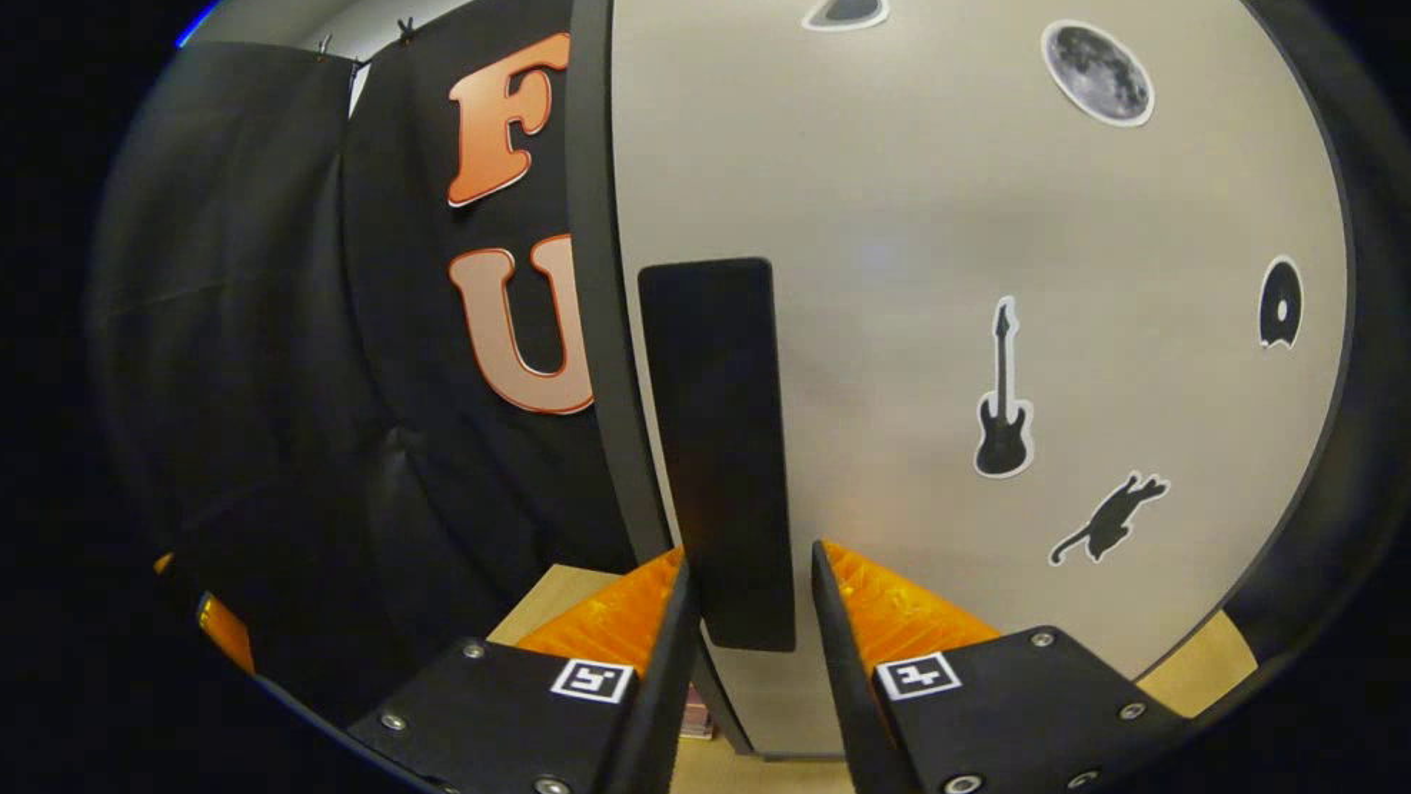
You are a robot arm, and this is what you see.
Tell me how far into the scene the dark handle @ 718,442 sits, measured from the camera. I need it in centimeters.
Somewhere near 11.2 cm.
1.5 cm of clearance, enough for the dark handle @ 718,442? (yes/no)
No
